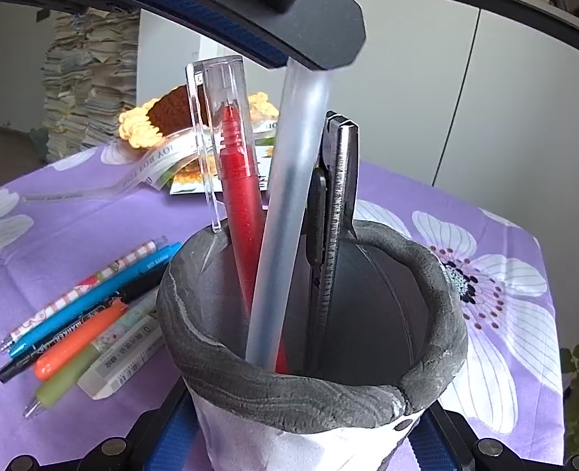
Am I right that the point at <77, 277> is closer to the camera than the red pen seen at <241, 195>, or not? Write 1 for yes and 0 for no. 0
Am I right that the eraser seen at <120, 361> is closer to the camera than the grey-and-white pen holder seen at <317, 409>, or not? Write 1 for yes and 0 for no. 0
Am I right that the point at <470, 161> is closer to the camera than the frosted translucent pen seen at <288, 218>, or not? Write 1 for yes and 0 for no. 0
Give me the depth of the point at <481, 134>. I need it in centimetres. Somewhere near 55.0 centimetres.
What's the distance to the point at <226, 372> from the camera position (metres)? Roughly 0.058 metres.
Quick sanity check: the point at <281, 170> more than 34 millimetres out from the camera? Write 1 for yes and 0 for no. 1
